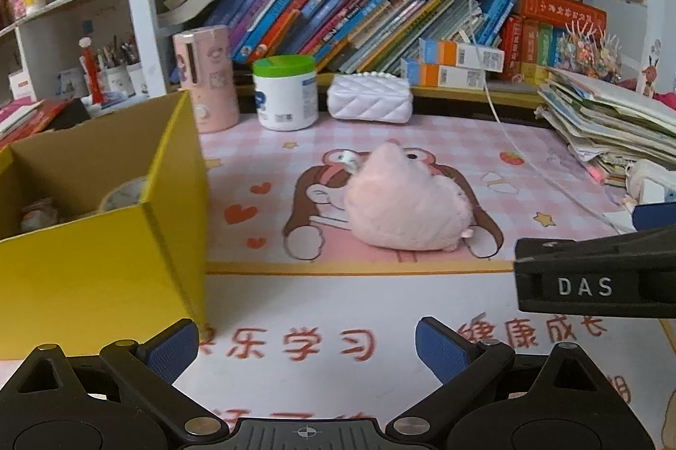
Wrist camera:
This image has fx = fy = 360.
**In the camera image, which way should you not move to go from the white quilted purse toward the tape roll, left or right?**
Right

**After rotating the image 360 degrees, does the green-lidded white jar appear to the left of the tape roll?**
No

**To make the white quilted purse as far from the camera as the pink plush toy, which way would the white quilted purse need to move, toward the camera or away from the camera?**
Toward the camera

**Suppose the pink plush toy stays put and the green-lidded white jar is blown away from it. Would the green-lidded white jar drift to the right in the photo?**
No

